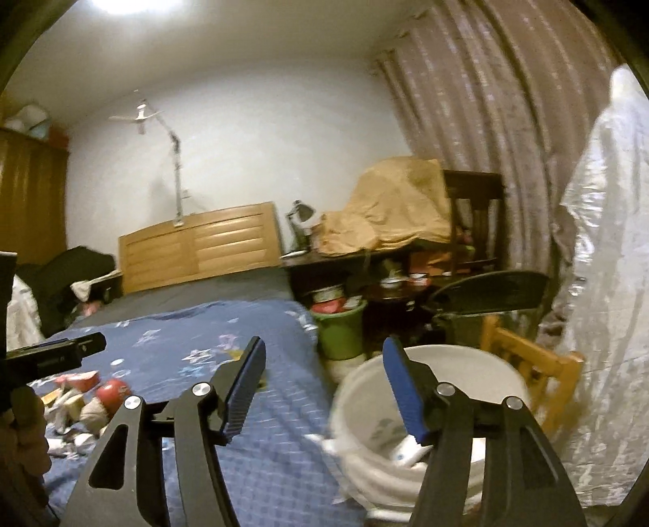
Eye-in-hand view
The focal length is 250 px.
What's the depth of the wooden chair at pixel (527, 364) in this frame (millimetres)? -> The wooden chair at pixel (527, 364) sits about 318 millimetres away.
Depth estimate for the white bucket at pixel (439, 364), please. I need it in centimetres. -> Estimated at 36.3 centimetres.
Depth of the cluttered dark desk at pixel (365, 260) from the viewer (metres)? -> 1.380 metres from the camera.
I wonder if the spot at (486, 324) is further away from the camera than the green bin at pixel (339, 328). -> no
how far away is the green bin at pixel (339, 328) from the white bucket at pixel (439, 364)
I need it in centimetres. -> It comes to 101.7 centimetres.
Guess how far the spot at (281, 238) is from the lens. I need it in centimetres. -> 205.0 centimetres from the camera.
